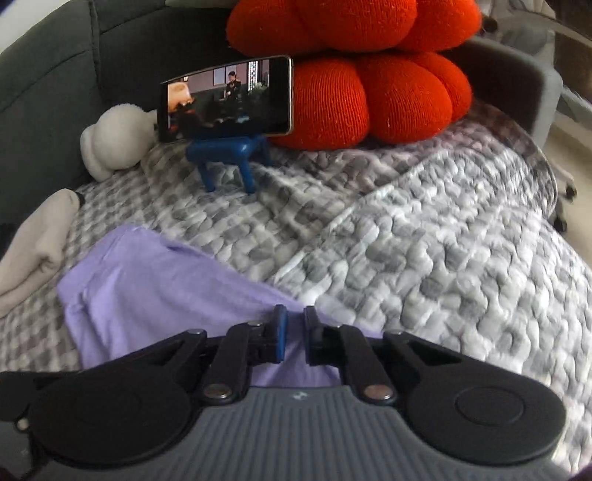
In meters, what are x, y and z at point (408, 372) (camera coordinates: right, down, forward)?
(0.031, 0.035, 0.065)

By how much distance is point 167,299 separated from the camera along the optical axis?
7.14 inches

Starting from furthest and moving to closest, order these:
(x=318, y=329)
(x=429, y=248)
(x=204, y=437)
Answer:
1. (x=429, y=248)
2. (x=318, y=329)
3. (x=204, y=437)

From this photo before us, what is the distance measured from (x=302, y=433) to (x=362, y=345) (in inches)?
1.65

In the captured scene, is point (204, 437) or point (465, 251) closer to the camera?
point (204, 437)

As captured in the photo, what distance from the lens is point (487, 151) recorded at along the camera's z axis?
275mm

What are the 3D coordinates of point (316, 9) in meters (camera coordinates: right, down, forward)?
(0.019, -0.224, 0.189)

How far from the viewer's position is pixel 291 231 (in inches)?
8.87

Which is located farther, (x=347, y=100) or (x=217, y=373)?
(x=347, y=100)

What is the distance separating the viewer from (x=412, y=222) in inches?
7.55

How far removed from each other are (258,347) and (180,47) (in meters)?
0.571

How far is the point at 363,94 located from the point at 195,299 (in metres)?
0.252

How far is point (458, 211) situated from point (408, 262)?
8.8 cm

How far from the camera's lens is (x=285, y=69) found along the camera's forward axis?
0.679 feet

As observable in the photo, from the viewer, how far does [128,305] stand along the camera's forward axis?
0.187 metres

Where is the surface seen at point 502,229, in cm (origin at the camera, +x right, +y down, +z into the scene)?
(16.9, -1.3, 18.0)

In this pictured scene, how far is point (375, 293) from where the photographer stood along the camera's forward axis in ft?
0.540

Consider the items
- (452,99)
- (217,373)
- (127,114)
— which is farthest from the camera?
(127,114)

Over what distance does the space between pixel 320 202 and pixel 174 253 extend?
0.131m

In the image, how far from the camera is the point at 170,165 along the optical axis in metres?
0.327

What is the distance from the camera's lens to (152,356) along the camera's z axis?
0.069 meters

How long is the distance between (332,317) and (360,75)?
258mm
